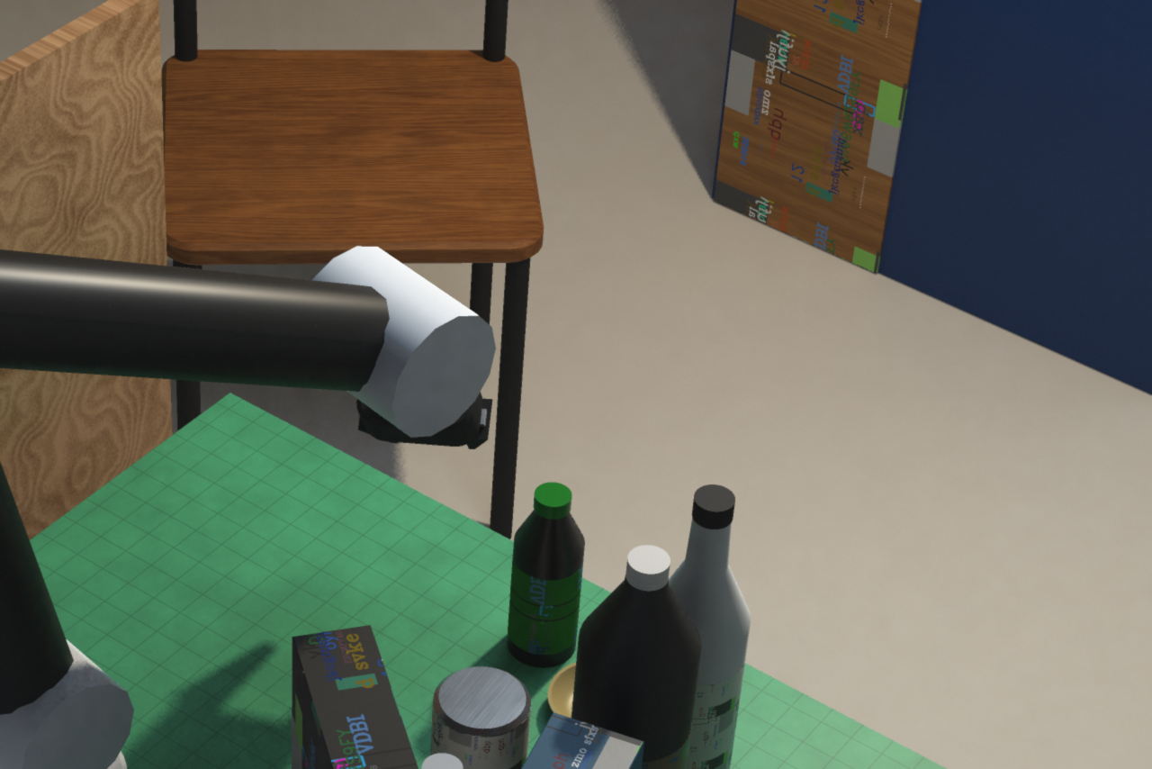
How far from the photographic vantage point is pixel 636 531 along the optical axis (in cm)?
357.9

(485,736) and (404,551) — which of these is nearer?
(485,736)

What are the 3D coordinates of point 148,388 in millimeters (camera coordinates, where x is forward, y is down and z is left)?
(2630, 4, 393)

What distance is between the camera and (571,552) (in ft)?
7.46

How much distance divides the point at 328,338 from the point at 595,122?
2.33 m

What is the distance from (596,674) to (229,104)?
1587mm

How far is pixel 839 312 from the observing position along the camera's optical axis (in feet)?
13.01

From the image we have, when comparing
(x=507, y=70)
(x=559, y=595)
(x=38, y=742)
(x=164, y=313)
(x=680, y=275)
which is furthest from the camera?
(x=680, y=275)

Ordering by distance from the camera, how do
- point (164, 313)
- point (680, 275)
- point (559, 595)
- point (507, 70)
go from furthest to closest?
point (680, 275), point (507, 70), point (559, 595), point (164, 313)

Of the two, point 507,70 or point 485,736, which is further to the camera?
point 507,70

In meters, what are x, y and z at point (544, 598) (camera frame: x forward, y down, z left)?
(2.292, 0.171, 0.025)

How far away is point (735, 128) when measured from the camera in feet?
13.32

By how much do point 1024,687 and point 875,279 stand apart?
81.5 centimetres

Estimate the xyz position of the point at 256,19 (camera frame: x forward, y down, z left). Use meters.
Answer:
(4.466, -0.570, 0.498)

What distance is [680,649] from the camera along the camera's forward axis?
79.07 inches

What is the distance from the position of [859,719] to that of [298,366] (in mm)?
1499

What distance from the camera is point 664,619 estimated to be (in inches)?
78.61

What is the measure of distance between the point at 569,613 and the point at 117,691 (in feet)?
1.31

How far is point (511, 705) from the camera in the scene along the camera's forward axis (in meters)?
2.15

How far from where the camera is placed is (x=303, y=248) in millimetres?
3231

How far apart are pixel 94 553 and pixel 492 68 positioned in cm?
128.5

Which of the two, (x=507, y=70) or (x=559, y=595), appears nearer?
(x=559, y=595)

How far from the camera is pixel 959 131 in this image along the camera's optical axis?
3.83 m
